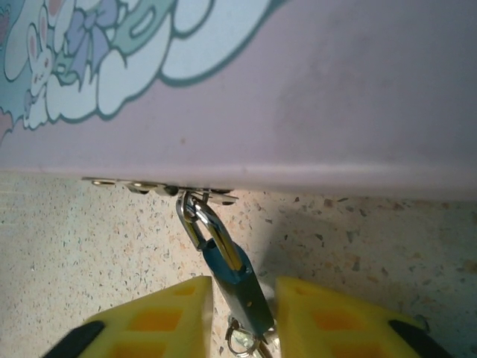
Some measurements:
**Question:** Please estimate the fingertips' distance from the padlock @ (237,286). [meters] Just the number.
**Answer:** 0.014

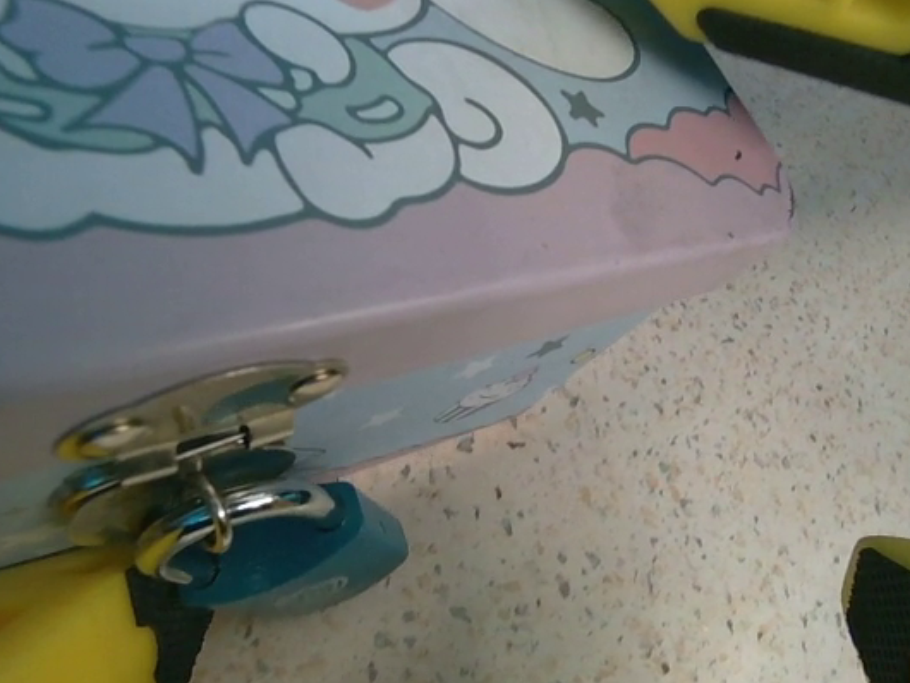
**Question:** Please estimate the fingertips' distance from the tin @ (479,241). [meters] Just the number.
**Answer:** 0.052

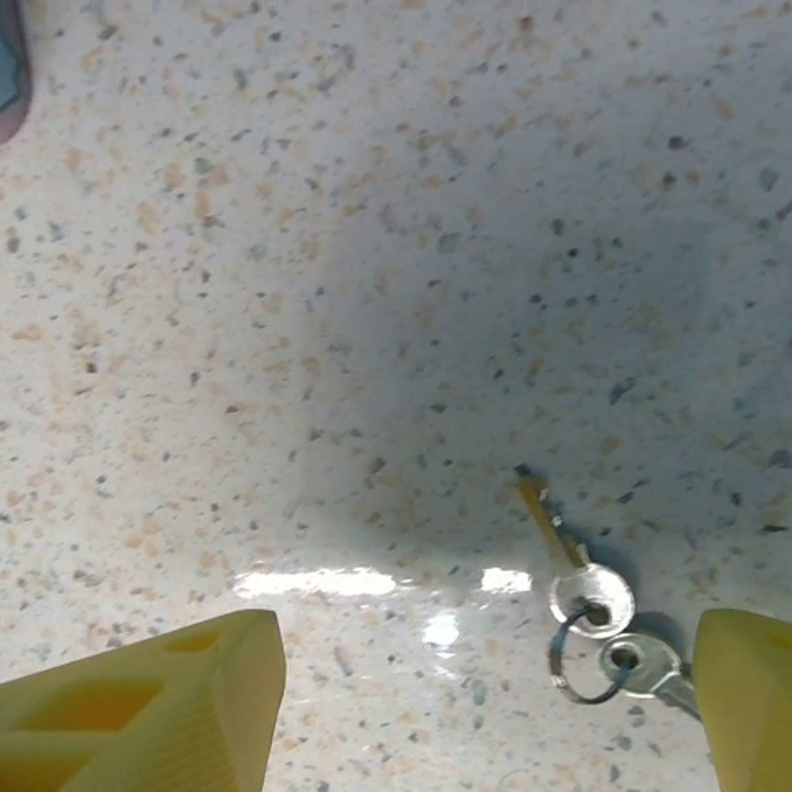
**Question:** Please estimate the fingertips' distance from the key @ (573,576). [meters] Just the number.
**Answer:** 0.024

